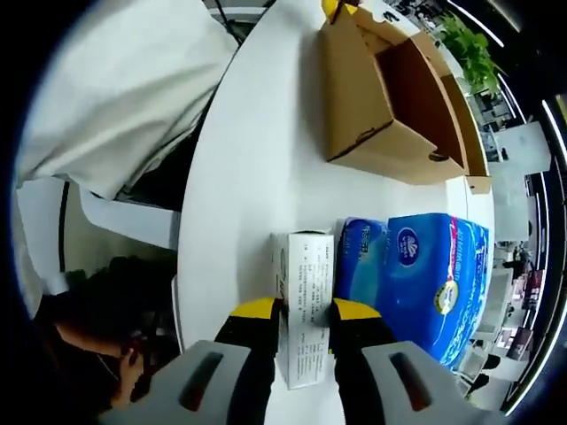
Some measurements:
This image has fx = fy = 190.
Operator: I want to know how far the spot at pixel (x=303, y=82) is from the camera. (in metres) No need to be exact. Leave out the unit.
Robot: 0.19
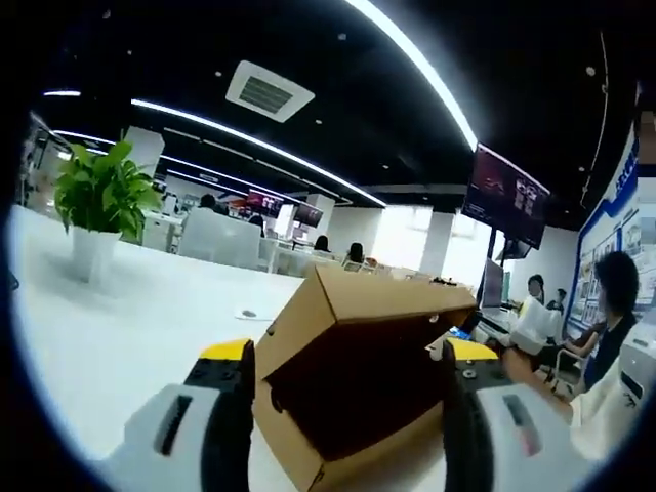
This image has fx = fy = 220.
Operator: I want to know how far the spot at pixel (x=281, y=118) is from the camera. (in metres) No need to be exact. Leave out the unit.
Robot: 2.46
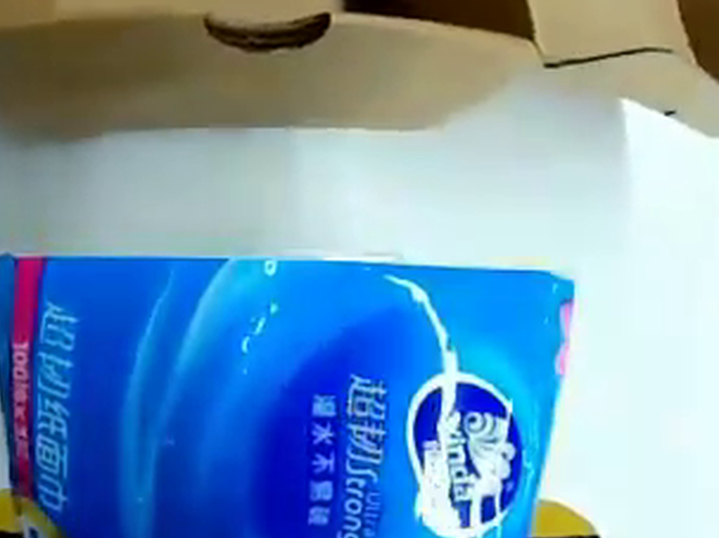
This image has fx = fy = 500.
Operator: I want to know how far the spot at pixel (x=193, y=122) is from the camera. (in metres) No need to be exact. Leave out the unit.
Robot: 0.17
